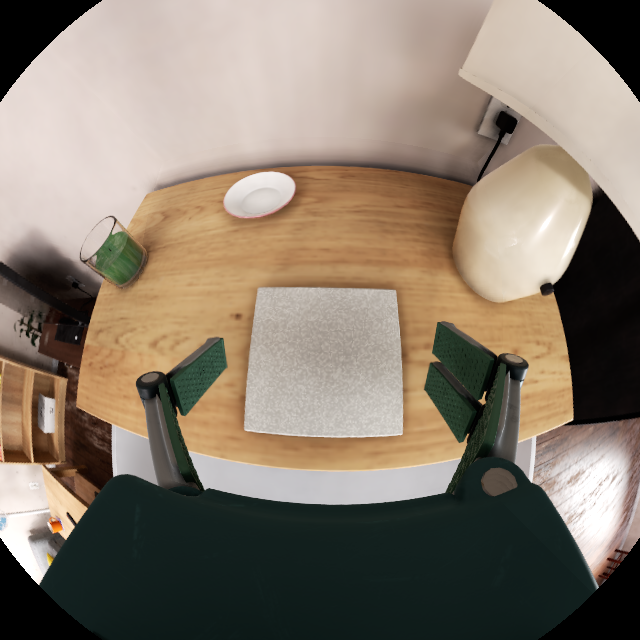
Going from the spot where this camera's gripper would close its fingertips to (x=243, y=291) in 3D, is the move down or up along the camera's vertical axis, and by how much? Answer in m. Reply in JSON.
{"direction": "up", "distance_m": 0.062}

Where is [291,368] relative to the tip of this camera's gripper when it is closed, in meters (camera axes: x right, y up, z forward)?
(-0.033, -0.017, 0.042)

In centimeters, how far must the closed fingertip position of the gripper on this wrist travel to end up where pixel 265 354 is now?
7.6

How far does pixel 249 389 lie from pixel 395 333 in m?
0.153

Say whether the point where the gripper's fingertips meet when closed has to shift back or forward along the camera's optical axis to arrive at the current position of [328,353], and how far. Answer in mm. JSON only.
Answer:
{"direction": "forward", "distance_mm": 46}

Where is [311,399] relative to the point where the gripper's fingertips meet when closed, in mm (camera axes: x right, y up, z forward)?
(-14, -45, 32)

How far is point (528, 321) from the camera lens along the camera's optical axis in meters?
0.242

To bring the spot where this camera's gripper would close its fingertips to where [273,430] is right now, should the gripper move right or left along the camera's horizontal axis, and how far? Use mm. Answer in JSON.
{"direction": "left", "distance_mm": 49}

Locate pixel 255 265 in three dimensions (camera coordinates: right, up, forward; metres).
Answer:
(-0.080, 0.068, 0.277)

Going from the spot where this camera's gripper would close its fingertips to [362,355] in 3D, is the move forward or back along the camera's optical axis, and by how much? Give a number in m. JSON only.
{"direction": "forward", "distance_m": 0.044}

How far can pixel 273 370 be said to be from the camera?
215 millimetres

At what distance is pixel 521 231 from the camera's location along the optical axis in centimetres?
14.4

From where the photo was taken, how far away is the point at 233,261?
281mm

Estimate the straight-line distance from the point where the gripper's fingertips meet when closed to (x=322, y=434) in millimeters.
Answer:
78

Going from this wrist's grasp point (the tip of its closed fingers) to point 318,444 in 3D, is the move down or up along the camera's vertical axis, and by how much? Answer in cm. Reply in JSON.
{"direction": "down", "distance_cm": 9.4}

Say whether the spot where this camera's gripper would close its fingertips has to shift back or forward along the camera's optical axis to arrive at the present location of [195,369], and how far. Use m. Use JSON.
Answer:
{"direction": "back", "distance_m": 0.043}

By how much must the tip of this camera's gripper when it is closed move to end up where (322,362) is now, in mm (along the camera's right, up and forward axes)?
(-4, -12, 43)

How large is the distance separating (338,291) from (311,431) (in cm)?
14.1

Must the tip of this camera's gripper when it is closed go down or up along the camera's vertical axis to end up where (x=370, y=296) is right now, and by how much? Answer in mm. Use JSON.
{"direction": "up", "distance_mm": 53}

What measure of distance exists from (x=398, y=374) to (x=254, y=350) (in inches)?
5.58
